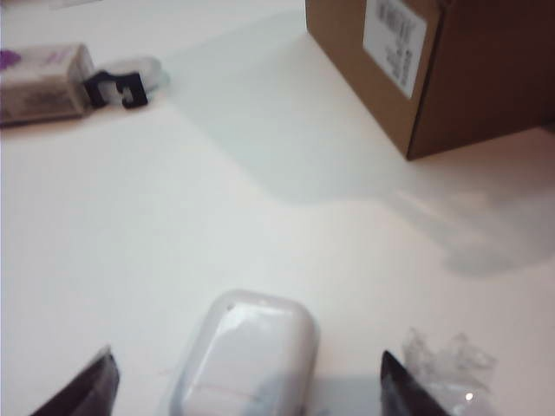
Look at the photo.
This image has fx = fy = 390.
Looking down the gripper's axis, the fingertips are behind the earphone case at (247, 355) by 3.2 centimeters.
